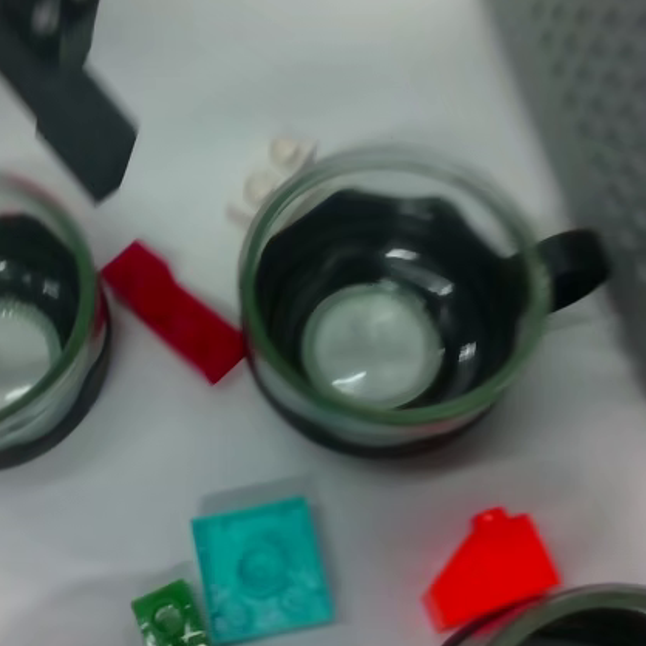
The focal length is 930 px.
gripper opening for the teal block located at (x=263, y=575) (mm)	33
the red block located at (x=499, y=567) size along longest axis (mm)	31
the green block located at (x=167, y=614) distance to camera (mm)	254
measured distance the teal block located at (x=263, y=575) to the red block located at (x=499, y=567) (mm)	62
the red block located at (x=499, y=567) z distance from camera (mm)	245
